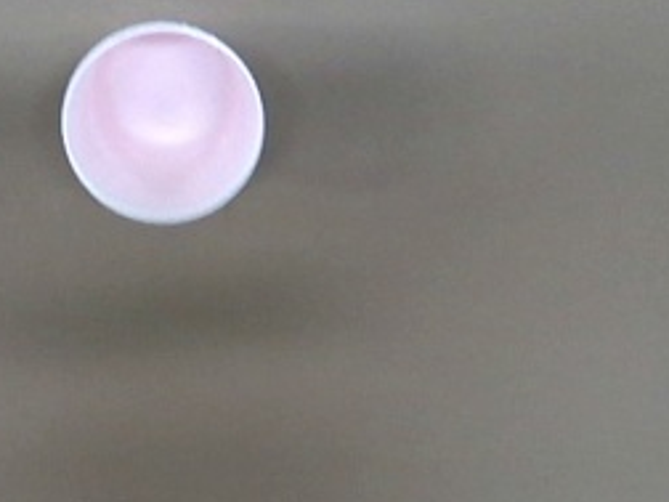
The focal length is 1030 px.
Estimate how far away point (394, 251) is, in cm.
49.7
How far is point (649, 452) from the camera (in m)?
0.539
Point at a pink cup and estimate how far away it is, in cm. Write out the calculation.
Location: (160, 102)
Edge pixels: (117, 32), (209, 215)
Size in the image = √((209 - 117)² + (215 - 32)²) = 205 px
Physical size ≈ 8.3 cm
Distance = focal length × physical size / size in the image = 1030 × 8.3 / 205 = 41.7 cm
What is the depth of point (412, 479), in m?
0.543
